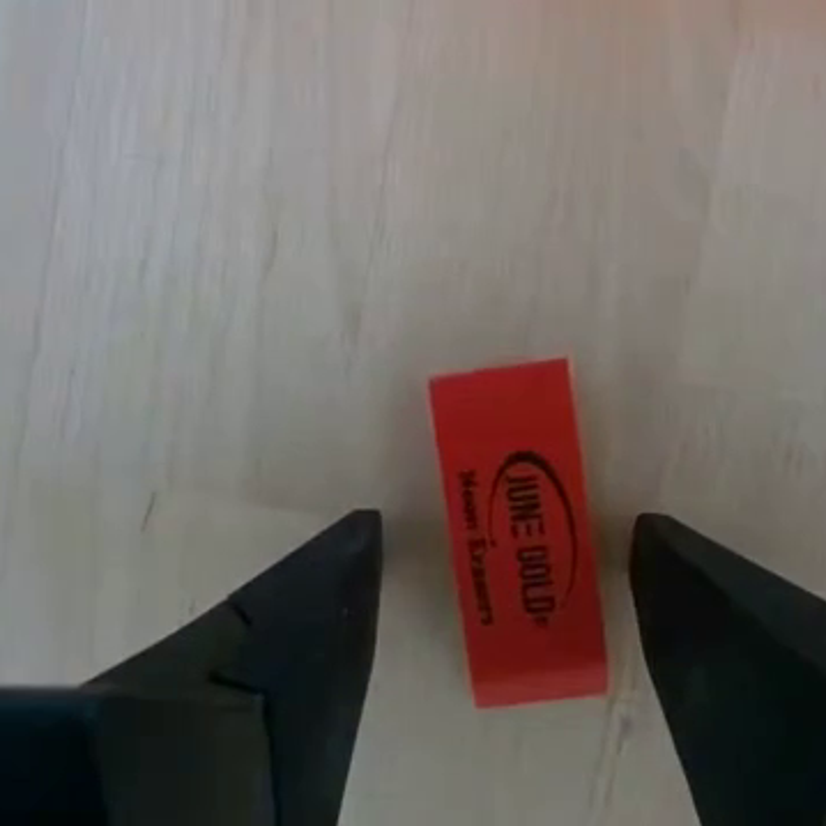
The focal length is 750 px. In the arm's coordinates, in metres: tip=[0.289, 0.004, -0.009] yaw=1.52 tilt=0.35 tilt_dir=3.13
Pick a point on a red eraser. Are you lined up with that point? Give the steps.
Red eraser: pixel (521, 560)
Going straight down, the gripper lands at: (510, 551)
Error right in the picture ≈ 0.001 m
Error up in the picture ≈ 0.001 m
Picture right, in the arm's axes = (cos(yaw), sin(yaw)) = (cos(1.52), sin(1.52)) = (0.051, 0.999)
Picture up, in the arm's axes = (-sin(yaw), cos(yaw)) = (-0.999, 0.051)
Move = error right × picture right + error up × picture up = 0.001 × (0.051, 0.999) + 0.001 × (-0.999, 0.051) = (-0.001, 0.001) m
New position = tip + move = (0.289, 0.004) + (-0.001, 0.001) = (0.288, 0.005) m
Length of the move = √((-0.001)² + 0.001²) = 0.001 m
Lined up (within 0.02 m)? 0.001 < 0.02, so yes
